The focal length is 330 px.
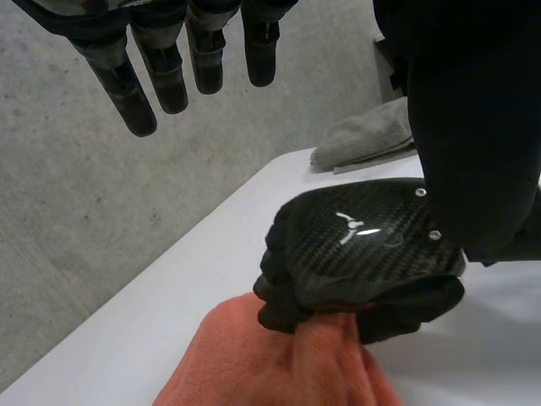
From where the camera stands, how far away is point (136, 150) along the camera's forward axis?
68.6cm

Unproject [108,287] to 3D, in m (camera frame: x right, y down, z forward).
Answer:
(-0.310, 0.155, 0.629)

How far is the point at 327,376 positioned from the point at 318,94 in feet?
3.77

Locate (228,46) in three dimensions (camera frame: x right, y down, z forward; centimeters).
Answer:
(-11.5, -42.9, 89.1)

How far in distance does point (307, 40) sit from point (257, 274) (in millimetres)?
996

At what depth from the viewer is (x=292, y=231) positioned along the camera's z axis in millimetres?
208

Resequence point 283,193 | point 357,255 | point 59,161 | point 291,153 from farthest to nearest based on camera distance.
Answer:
point 291,153 → point 283,193 → point 59,161 → point 357,255

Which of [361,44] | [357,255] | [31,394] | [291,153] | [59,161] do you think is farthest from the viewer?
[361,44]

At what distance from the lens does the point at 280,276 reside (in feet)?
0.68

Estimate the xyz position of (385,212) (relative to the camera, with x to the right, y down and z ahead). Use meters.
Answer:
(0.069, 0.004, 0.199)

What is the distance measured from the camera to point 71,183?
591 millimetres

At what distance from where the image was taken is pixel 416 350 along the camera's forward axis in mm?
273

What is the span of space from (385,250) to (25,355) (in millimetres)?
613

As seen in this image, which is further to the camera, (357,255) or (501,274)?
(501,274)

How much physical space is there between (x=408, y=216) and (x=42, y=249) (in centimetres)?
59.2

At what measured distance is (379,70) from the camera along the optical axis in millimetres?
1636

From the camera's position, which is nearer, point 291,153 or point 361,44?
point 291,153

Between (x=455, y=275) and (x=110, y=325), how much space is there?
531 mm

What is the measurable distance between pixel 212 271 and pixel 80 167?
315 mm

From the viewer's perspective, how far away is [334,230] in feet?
0.65

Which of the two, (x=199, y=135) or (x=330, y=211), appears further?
(x=199, y=135)

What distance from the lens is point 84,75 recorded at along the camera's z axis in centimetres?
61.7

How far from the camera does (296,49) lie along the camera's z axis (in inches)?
44.11
